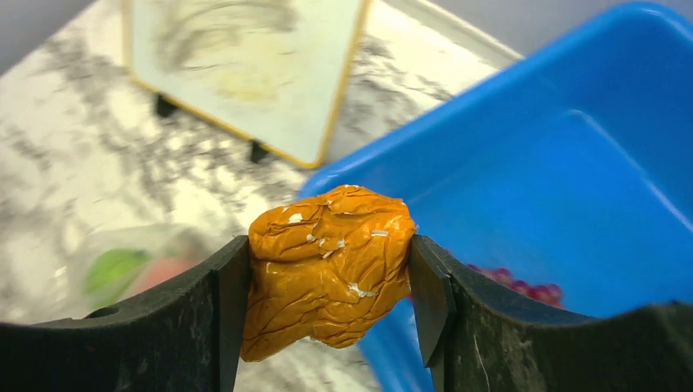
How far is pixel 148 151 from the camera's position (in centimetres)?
45.3

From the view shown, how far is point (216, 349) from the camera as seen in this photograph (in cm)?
9.9

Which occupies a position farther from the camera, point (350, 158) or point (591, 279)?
point (591, 279)

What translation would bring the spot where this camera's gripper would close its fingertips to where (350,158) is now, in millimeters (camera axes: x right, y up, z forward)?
(8, 51, 144)

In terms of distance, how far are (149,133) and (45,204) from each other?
6.08 inches

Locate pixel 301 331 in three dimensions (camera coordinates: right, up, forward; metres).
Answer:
(-0.018, -0.049, 0.131)

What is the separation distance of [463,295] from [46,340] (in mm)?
76

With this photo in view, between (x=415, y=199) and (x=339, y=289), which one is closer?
(x=339, y=289)

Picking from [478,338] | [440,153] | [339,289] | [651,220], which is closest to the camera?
[478,338]

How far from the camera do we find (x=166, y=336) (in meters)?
0.071

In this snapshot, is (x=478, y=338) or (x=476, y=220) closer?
(x=478, y=338)

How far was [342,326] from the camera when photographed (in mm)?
131

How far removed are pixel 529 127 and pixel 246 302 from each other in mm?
402

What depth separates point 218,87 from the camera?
0.409 meters

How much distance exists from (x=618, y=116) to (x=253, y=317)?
0.448 meters

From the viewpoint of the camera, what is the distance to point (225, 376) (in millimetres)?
106

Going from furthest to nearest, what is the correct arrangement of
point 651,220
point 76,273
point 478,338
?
point 76,273
point 651,220
point 478,338

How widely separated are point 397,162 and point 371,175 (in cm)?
2.7

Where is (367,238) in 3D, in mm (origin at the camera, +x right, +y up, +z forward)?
(7, -15, 130)

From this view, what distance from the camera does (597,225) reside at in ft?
1.253

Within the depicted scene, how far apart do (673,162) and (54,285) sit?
698 mm

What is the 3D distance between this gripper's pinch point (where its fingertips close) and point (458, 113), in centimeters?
20.5

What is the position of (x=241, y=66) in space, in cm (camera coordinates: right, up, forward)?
(-11.8, 14.5, 38.7)

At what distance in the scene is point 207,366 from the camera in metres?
0.092

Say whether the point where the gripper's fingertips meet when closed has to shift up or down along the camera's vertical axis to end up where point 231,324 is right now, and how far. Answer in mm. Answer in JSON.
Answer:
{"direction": "down", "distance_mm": 22}

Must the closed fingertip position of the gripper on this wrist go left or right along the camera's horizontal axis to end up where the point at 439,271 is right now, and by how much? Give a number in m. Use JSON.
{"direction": "right", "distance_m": 0.033}

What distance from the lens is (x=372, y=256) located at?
5.12 inches
